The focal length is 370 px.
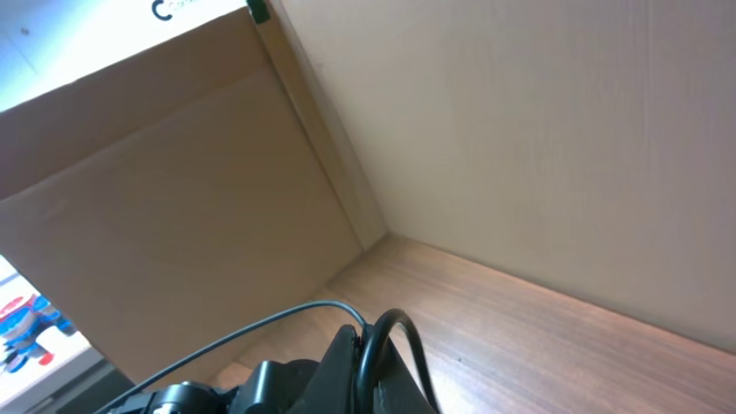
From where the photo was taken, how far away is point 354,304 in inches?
39.27

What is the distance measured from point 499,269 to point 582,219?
0.972 feet

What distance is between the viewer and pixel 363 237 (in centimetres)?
117.8

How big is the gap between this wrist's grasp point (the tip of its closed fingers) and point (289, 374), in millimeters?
194

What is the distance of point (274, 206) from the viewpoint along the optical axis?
1.003 m

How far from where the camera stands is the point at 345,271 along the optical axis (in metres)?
1.137

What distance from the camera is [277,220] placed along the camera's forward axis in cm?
101.6

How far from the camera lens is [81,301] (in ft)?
2.684

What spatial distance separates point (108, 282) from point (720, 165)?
3.612ft

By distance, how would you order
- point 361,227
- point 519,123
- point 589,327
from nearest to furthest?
point 519,123 → point 589,327 → point 361,227

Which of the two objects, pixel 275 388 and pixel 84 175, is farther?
pixel 84 175

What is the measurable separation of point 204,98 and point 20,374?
1.569 m

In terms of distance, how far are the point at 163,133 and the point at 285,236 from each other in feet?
1.294

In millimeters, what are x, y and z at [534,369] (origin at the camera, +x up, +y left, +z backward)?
(-290, -301, -655)

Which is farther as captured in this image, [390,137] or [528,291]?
[390,137]

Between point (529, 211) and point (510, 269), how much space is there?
210 mm

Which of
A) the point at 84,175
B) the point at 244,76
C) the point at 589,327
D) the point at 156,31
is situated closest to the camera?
the point at 589,327

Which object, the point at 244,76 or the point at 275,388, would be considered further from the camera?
the point at 244,76

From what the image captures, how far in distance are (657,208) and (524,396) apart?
1.189 feet

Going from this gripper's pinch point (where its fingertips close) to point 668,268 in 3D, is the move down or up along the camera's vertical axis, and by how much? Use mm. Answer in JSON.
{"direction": "down", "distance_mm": 61}

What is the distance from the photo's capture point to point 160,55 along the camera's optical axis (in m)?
0.812

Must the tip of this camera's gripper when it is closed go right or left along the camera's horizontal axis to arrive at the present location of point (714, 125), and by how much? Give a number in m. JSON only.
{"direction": "right", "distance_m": 0.397}

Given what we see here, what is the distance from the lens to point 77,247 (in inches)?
31.33

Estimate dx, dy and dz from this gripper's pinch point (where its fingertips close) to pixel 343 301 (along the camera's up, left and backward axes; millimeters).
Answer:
(-229, 57, -930)

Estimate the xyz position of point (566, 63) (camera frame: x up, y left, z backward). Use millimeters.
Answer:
(191, -272, -498)

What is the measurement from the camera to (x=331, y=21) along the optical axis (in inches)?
31.68

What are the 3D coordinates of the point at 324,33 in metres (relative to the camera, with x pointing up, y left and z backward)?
(0.393, 0.090, -0.850)
